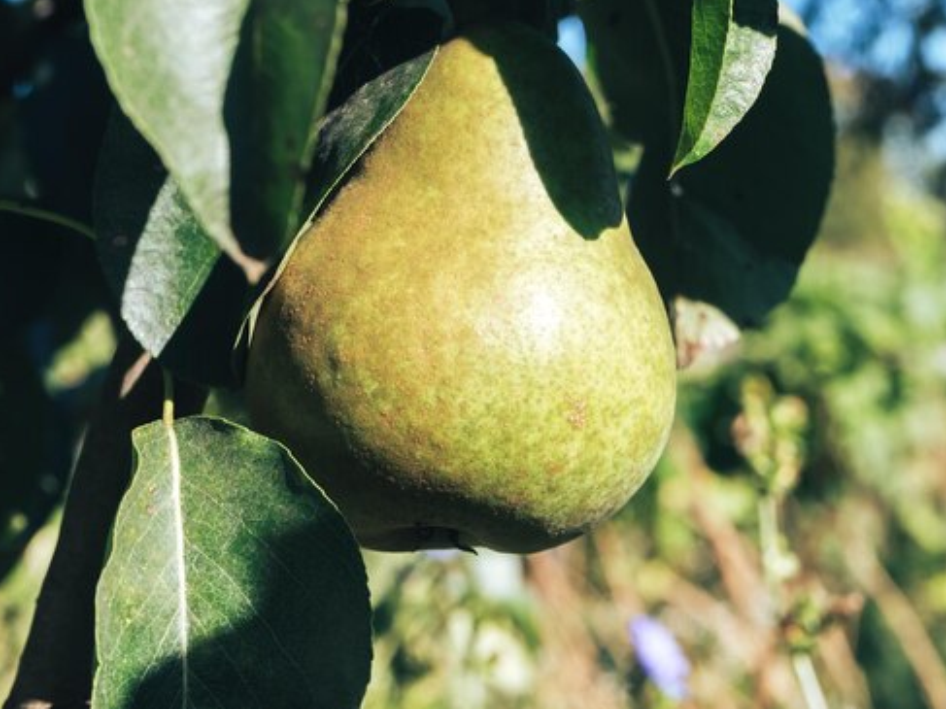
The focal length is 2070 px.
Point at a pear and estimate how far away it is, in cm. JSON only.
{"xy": [473, 317], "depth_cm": 35.7}
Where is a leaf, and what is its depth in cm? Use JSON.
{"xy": [348, 148], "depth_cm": 35.1}
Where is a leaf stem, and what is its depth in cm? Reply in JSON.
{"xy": [45, 216], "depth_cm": 40.1}
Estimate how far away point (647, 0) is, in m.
0.44
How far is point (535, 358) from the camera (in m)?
0.36
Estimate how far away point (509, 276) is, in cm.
36.4
